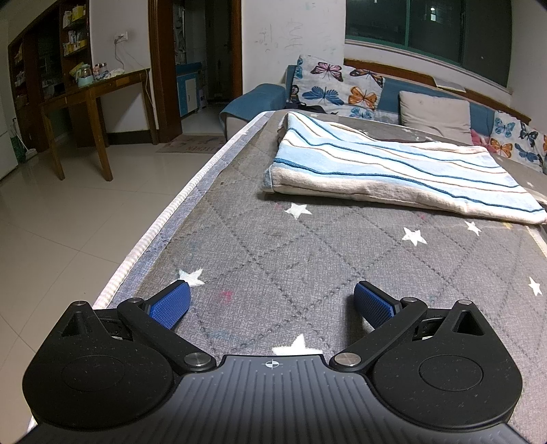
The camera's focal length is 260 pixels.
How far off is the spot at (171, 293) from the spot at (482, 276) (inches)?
Approximately 9.3 in.

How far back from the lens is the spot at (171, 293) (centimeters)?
About 11.8 cm.

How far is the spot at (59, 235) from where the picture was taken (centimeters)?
Roughly 121.1 cm from the viewpoint.

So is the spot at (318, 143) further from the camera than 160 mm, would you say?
yep

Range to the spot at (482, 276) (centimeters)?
The spot at (482, 276) sits about 16.2 cm away.

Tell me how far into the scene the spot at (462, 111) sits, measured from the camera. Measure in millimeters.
Roughly 1365 mm from the viewpoint.

